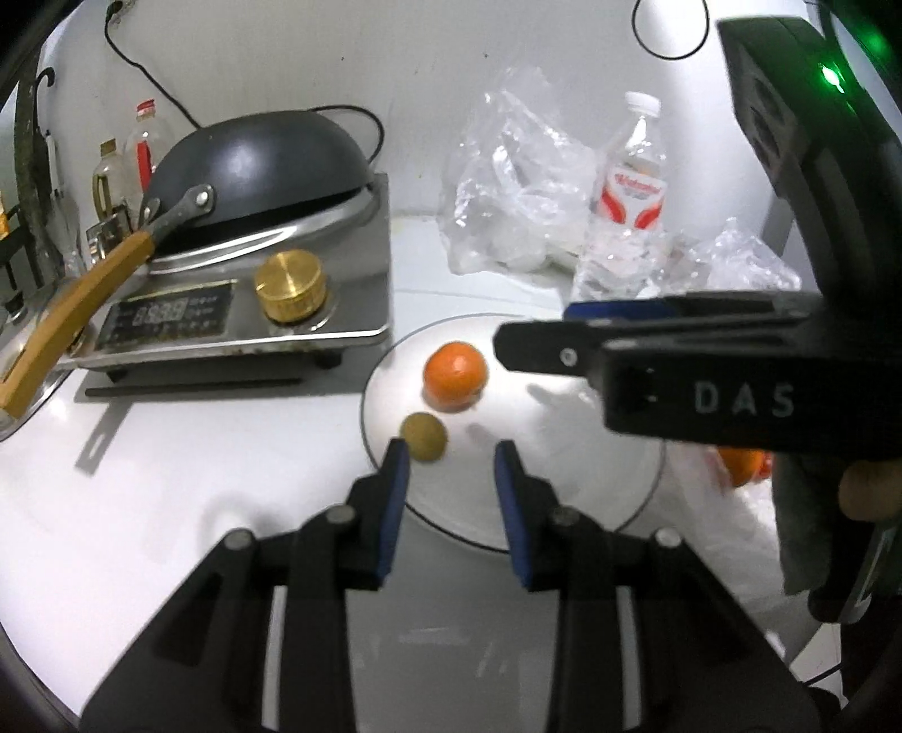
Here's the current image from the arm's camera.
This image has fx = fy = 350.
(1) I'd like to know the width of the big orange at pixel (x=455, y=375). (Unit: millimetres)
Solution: I'd estimate 37 mm.
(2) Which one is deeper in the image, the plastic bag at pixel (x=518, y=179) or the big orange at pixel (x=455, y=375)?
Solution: The plastic bag, it's more distant.
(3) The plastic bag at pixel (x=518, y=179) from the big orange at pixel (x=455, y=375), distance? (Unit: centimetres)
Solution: Straight line: 23.0 cm.
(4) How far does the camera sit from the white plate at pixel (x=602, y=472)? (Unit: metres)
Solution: Estimated at 0.180 m.
